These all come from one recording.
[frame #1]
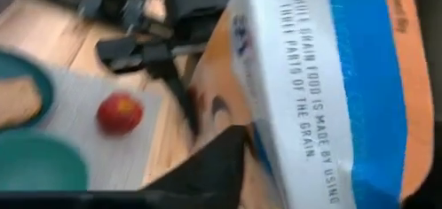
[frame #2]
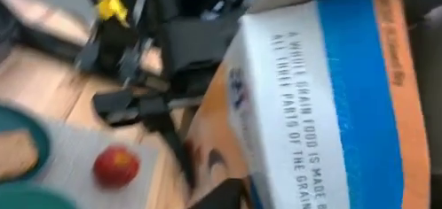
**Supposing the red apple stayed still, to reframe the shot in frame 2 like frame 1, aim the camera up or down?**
down

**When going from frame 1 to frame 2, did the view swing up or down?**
up

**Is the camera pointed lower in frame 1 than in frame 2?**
yes

